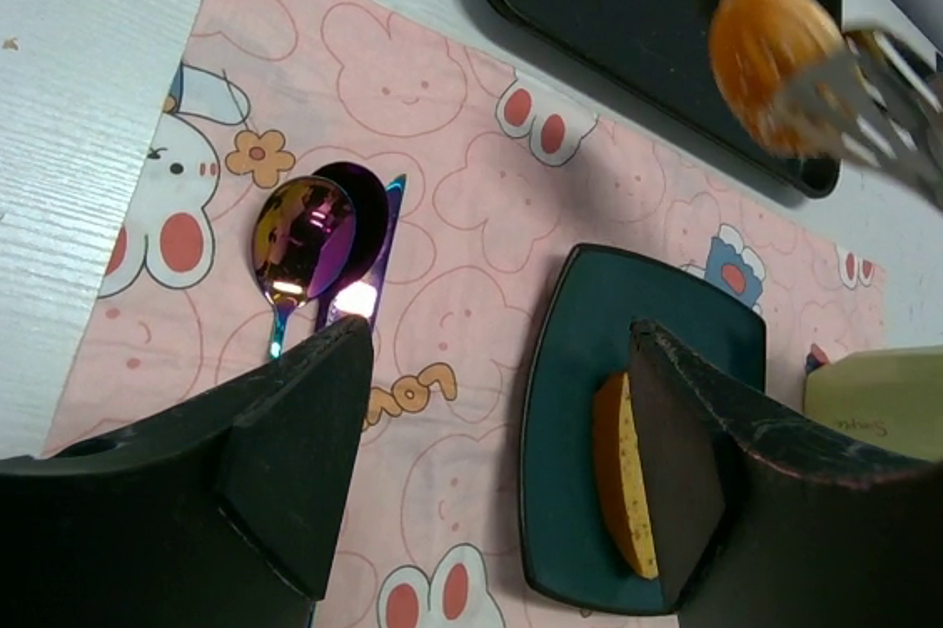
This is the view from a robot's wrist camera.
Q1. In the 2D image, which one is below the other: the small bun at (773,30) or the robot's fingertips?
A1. In the 2D image, the robot's fingertips are below the small bun at (773,30).

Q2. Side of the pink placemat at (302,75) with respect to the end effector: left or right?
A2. Going by the photo, left.

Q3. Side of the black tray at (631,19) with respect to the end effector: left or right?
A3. Going by the photo, right.

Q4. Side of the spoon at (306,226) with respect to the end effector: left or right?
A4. Going by the photo, left.

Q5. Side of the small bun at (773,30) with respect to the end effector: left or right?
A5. Going by the photo, right.

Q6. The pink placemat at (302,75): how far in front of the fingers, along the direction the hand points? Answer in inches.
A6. I'd say 6.4 in.

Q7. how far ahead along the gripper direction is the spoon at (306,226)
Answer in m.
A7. Roughly 0.087 m.

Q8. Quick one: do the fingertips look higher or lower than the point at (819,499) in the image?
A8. The fingertips are higher in the image.

